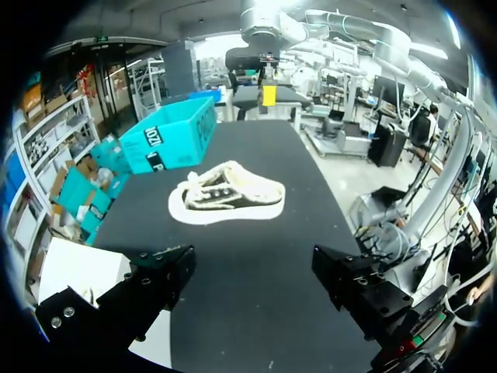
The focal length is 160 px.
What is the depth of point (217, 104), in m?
1.34
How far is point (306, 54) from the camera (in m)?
1.50
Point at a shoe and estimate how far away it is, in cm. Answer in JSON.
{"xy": [228, 192], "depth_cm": 29.5}
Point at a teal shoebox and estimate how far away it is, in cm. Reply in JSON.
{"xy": [172, 139], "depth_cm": 43.7}
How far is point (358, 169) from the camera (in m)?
1.69
